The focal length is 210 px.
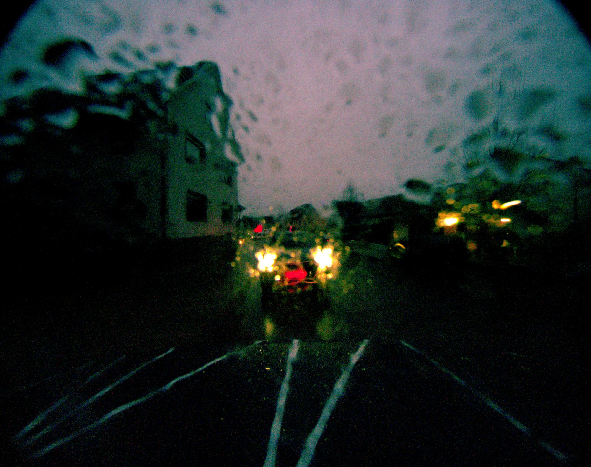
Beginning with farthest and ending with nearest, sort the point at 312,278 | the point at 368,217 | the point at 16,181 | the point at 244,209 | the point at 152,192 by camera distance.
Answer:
the point at 368,217
the point at 244,209
the point at 16,181
the point at 152,192
the point at 312,278

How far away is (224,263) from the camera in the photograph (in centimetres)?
1127

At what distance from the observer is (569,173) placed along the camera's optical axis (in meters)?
18.0

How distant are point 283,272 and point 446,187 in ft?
168

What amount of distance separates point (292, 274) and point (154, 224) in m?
6.65

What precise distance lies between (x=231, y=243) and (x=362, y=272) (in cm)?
975

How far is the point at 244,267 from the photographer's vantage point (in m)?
10.2

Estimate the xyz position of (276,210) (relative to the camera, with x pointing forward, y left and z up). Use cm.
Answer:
(4721, 447, 583)

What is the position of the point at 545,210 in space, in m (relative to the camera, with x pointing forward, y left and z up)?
(19.33, -23.19, 2.39)

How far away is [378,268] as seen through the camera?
9761mm

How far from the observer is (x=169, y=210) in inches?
330

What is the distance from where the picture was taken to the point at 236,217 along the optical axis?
16240 millimetres

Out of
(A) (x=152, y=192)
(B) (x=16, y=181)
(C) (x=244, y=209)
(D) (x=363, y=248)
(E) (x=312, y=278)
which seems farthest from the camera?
(D) (x=363, y=248)

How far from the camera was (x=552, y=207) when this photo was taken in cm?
1896

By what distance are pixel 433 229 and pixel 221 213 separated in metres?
14.3

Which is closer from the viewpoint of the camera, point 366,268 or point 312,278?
point 312,278

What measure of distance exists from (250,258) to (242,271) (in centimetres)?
413

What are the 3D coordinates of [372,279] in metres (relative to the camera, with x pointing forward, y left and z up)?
(7.52, -2.76, -1.58)

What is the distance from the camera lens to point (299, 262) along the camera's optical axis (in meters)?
5.12

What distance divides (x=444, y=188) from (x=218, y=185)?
4825 cm

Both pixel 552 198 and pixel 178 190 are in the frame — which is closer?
pixel 178 190

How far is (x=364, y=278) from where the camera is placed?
25.4ft

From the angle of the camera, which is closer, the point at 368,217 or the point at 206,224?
the point at 206,224
